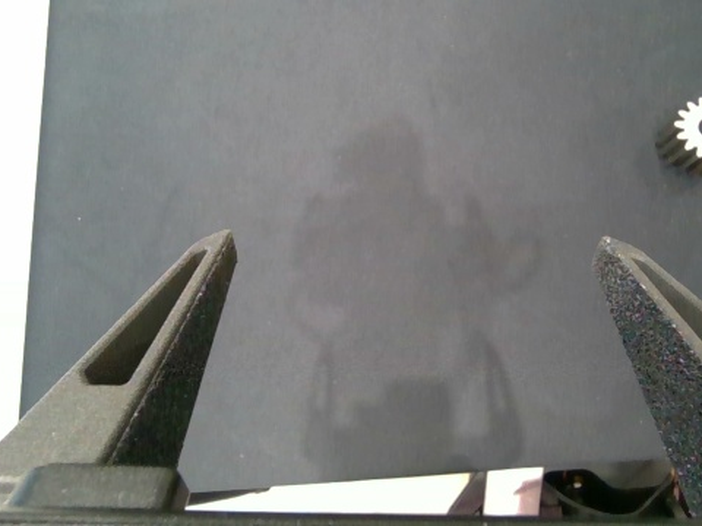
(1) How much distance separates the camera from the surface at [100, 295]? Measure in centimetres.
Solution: 33.3 cm.
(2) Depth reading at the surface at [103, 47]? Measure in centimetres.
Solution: 37.2 cm.
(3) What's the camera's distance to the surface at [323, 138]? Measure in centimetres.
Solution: 33.6 cm.
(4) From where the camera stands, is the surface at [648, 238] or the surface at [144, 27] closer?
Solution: The surface at [648, 238].
